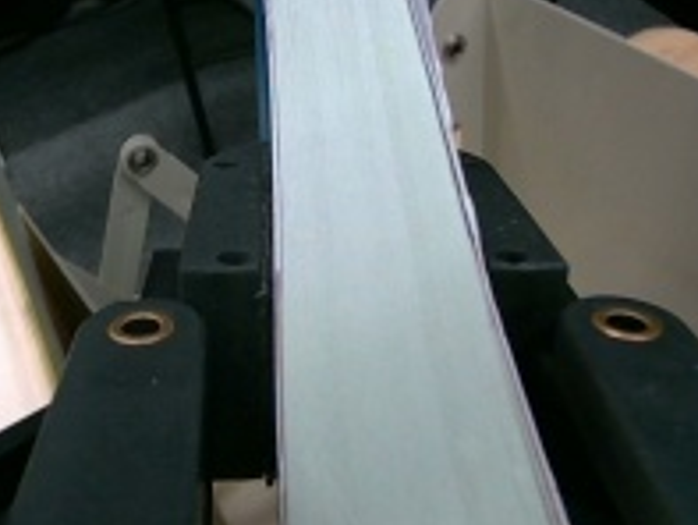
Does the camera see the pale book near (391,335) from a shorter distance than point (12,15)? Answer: yes
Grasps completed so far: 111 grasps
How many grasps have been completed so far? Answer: So far, 111 grasps have been completed.
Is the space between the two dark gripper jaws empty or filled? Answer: Filled by a pale object
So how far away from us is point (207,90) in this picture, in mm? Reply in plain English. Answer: The camera is 1683 millimetres from point (207,90).
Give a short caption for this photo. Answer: Pale flat-sided object between dark gripper jaws
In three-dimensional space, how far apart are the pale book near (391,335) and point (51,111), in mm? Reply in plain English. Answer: Approximately 1812 millimetres.
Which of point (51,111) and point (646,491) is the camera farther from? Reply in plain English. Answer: It's point (51,111).
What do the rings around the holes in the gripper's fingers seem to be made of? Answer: Brass or copper-coloured metal
